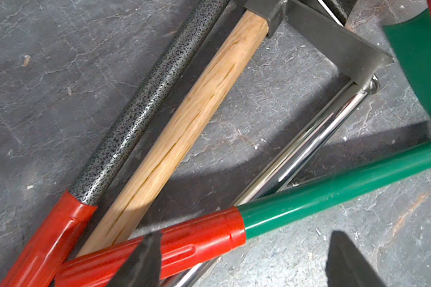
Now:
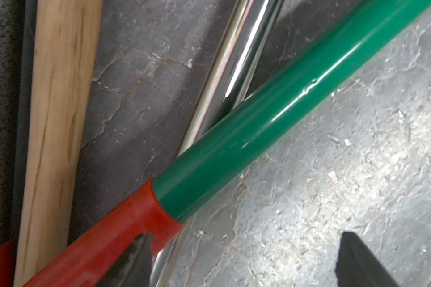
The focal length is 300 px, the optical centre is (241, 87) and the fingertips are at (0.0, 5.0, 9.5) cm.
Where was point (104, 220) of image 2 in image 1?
[206, 218]
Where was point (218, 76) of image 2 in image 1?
[280, 165]
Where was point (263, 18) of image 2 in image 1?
[313, 146]
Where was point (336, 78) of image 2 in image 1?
[343, 197]
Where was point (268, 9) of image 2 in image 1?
[317, 142]
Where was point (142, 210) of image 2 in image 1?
[232, 222]
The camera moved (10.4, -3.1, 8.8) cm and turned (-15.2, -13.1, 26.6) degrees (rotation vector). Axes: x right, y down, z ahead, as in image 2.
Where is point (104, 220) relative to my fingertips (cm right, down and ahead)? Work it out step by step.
In image 1: (206, 218)
Lens distortion: small
Corrected for the turn = (206, 218) rotated by (15.2, 13.1, -26.6) degrees = (314, 121)
Parallax in x = 314 - 104 = 210 px
Pixels from centre = 314 - 241 = 73 px
Depth = (focal length × move right - pixels from centre × move ahead) / parallax = (300 × 10.4 - 73 × 8.8) / 210 = (3120 - 642.4) / 210 = 2477.6 / 210 = 11.8 cm
Right of the camera ≈ -5.4 cm
Down from the camera ≈ 4.9 cm
Offset = (right, down, depth) - fingertips = (-5.4, 4.9, 11.8) - (0.0, 5.0, 9.5) = (-5.4, -0.1, 2.3) cm
Between the fingers? no
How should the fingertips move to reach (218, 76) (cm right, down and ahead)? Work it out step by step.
In image 1: (280, 165)
Lens distortion: small
Corrected for the turn = (280, 165) rotated by (15.2, 13.1, -26.6) degrees = (364, 46)
Parallax in x = 364 - 218 = 146 px
Pixels from centre = 364 - 241 = 123 px
Depth = (focal length × move right - pixels from centre × move ahead) / parallax = (300 × 10.4 - 123 × 8.8) / 146 = (3120 - 1082.4) / 146 = 2037.6 / 146 = 14.0 cm
Right of the camera = (x - centre x) × depth / focal length = (218 - 241) × 14.0 / 300 = -1.1 cm
Down from the camera = (y - centre y) × depth / focal length = (76 - 87) × 14.0 / 300 = -0.5 cm
Offset = (right, down, depth) - fingertips = (-1.1, -0.5, 14.0) - (0.0, 5.0, 9.5) = (-1.1, -5.5, 4.5) cm
Between the fingers? no
